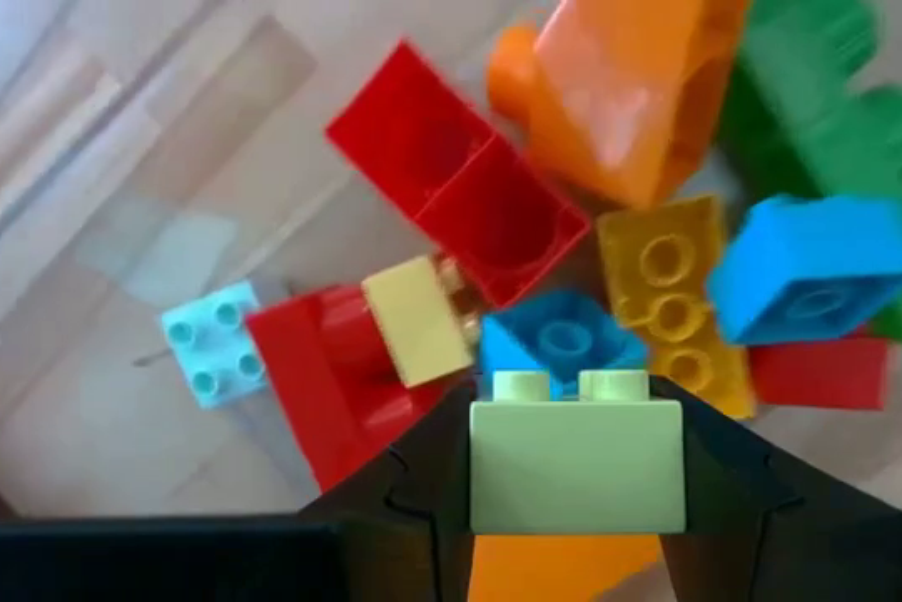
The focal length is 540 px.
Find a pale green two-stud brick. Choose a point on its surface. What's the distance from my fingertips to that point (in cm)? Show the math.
Where the fingertips would meet: at (564, 401), depth ~ 11.0 cm
Pale green two-stud brick: at (578, 460), depth ~ 7.9 cm
Ahead = object depth - fingertip depth = 7.9 - 11.0 = -3.1 cm
Right of the fingertips ~ -0.1 cm
Down from the fingertips ~ 0.3 cm
Total distance = sqrt(ahead**2 + right**2 + down**2) = sqrt((-3.1)**2 + (-0.1)**2 + 0.3**2) = 3.1 cm
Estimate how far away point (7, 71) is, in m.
0.180
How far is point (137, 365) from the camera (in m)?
0.193
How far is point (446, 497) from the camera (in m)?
0.068
